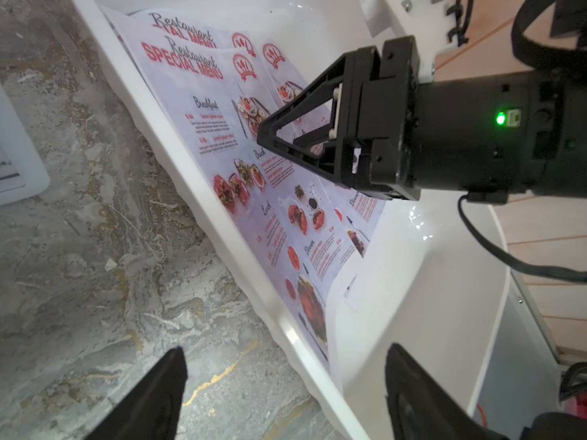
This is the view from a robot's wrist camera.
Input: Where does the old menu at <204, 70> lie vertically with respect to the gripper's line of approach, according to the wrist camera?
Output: Looking through the wrist camera, the vertical separation between the gripper's forward line and the old menu at <204, 70> is 7.9cm up.
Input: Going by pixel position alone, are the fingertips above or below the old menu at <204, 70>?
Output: The fingertips appear below the old menu at <204, 70> in the frame.
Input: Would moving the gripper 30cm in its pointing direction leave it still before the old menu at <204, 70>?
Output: no
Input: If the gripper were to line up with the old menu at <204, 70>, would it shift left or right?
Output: The lateral correction needed for the old menu at <204, 70> is to the left.
